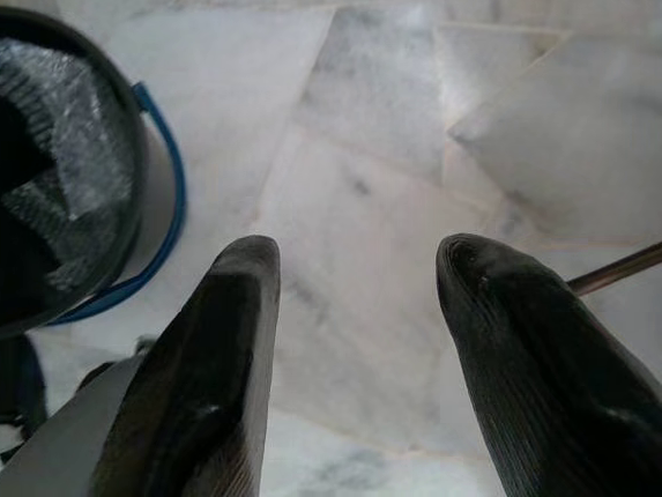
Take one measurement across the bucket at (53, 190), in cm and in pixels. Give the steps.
Physical size ≈ 26.5 cm
Edges: (53, 20), (53, 323)
Apparent size = 323 - 20 = 303 px
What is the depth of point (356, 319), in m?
0.67
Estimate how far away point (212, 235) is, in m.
0.67
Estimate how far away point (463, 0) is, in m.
0.70
